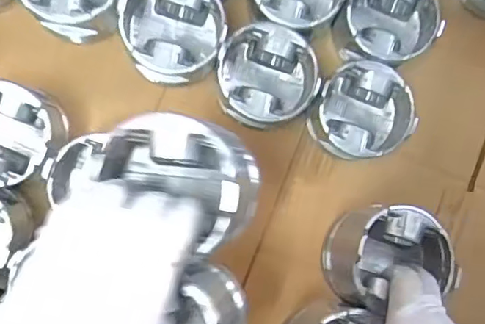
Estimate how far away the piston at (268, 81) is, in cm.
57.6
